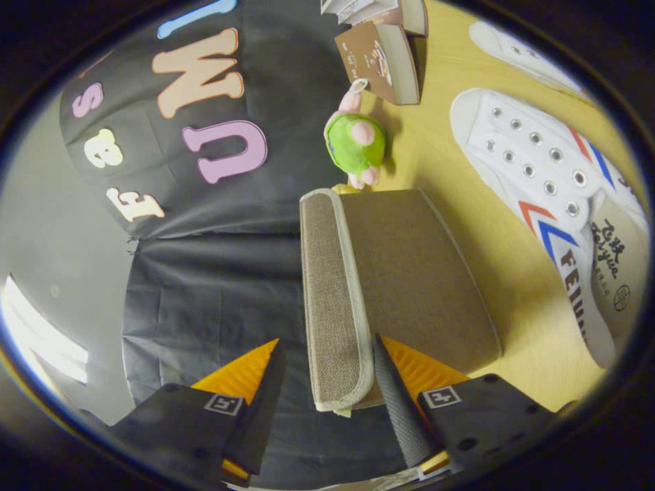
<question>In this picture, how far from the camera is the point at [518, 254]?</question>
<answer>15 centimeters.</answer>
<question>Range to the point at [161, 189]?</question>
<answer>85 centimeters.</answer>
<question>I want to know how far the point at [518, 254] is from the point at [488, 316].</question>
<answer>8 centimeters.</answer>
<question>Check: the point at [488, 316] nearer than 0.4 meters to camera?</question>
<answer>Yes.</answer>
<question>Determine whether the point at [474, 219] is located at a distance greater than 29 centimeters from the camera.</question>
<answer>No.</answer>
